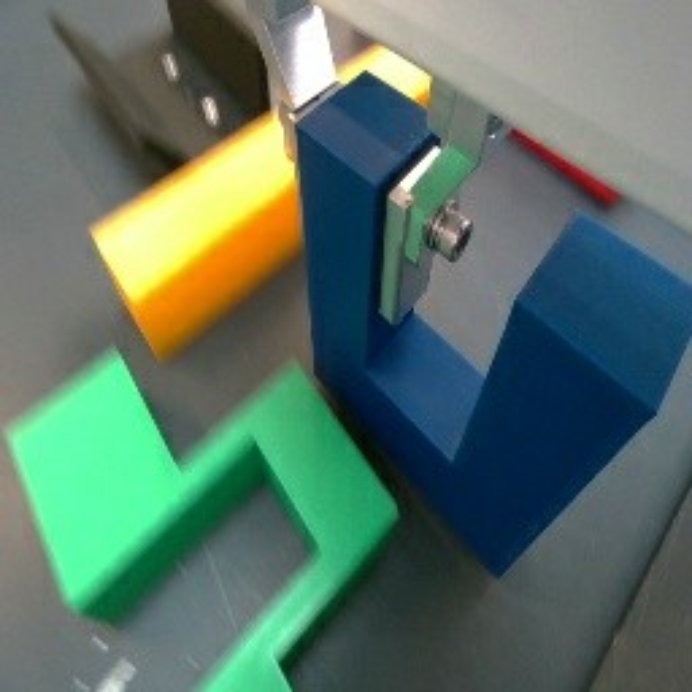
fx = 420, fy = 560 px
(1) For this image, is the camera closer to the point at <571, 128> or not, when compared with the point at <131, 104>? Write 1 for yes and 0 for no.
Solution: 1
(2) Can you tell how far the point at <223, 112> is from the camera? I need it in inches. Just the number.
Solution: 11.0
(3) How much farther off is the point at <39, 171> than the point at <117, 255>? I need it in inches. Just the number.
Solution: 2.9
